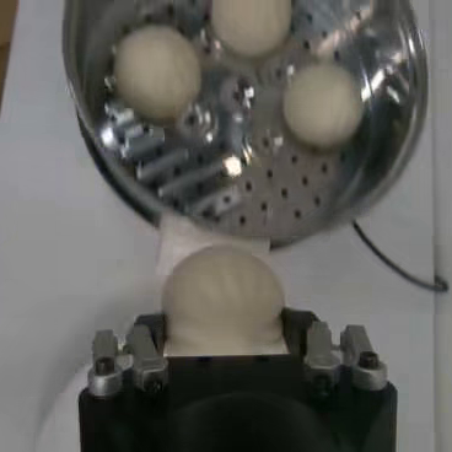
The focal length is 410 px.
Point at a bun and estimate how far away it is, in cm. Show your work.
Position in the image: (221, 295)
Edge pixels: (163, 302), (284, 299)
Size in the image = √((284 − 163)² + (302 − 299)²) = 121 px
Physical size ≈ 7.0 cm
Distance from the camera = focal length × physical size ÷ size in the image = 410 × 7.0 ÷ 121 = 23.7 cm
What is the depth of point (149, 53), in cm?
32.5
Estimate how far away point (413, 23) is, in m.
0.350
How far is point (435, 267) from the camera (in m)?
0.563
